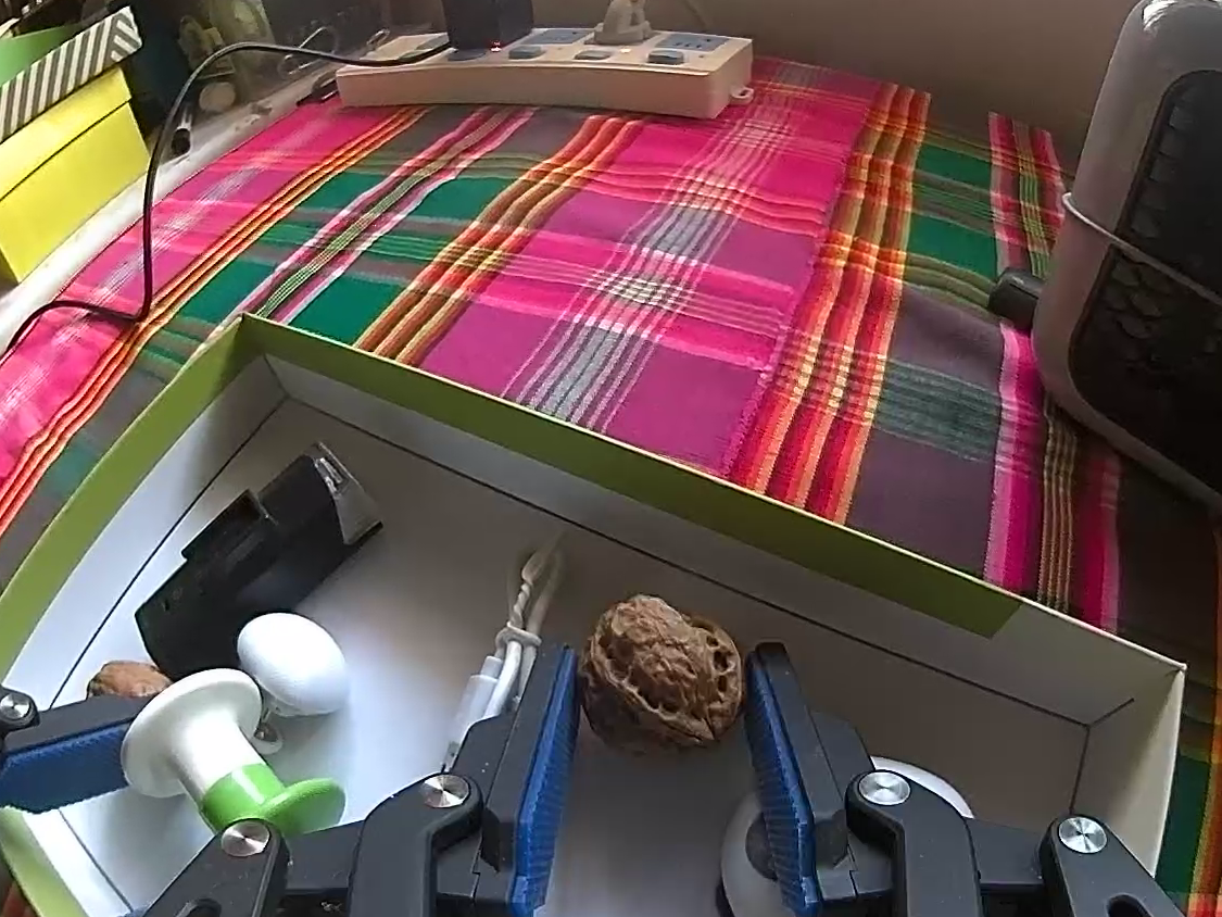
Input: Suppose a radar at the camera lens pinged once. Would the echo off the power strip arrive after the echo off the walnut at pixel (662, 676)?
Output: yes
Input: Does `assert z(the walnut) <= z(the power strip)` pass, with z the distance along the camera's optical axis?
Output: yes
